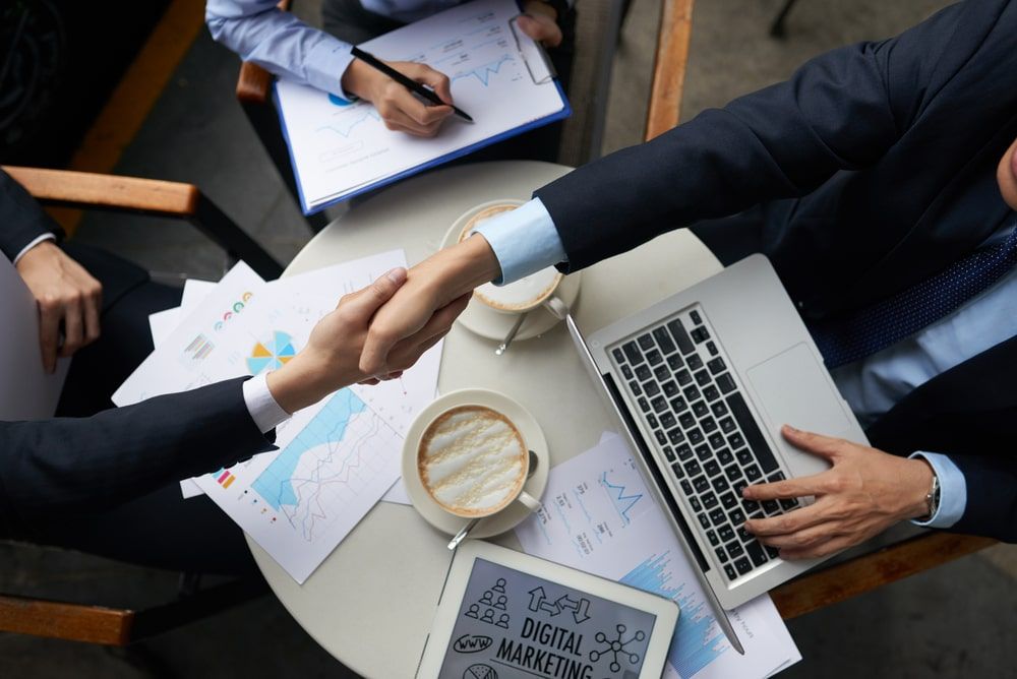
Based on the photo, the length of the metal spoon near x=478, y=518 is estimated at thirteen centimetres.
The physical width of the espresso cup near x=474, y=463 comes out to eleven centimetres.
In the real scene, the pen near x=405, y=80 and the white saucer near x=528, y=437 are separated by forty-one centimetres, point to point.
